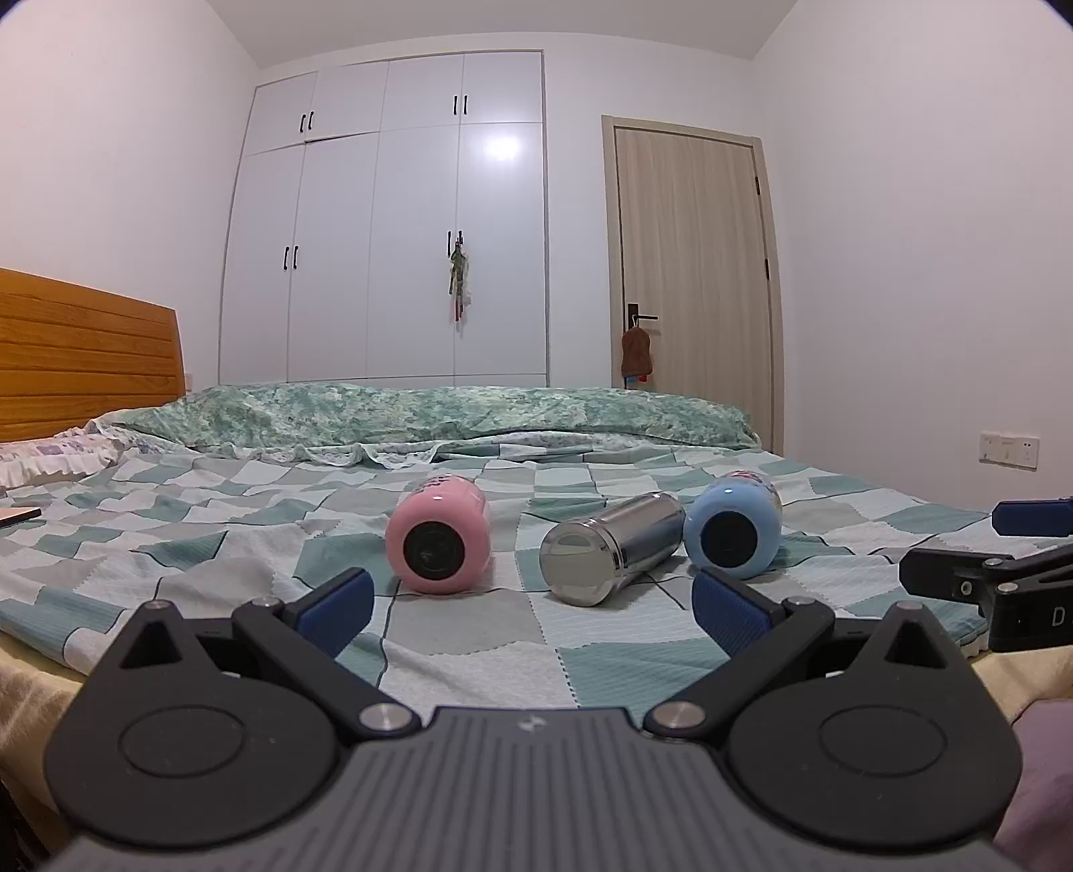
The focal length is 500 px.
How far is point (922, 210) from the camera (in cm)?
125.3
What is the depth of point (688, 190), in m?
2.277
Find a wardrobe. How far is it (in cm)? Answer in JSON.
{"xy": [367, 168], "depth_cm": 218.3}
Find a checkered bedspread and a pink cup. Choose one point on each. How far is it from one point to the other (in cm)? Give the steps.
Checkered bedspread: pixel (214, 507), depth ~ 60.7 cm
Pink cup: pixel (437, 537), depth ~ 35.6 cm
Gap in the image plane ~ 39.0 cm
Depth gap = 60.7 - 35.6 = 25.1 cm
Distance = sqrt(gap in the image plane**2 + depth gap**2) = sqrt(39.0**2 + 25.1**2) = 46.4 cm
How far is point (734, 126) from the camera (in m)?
2.250
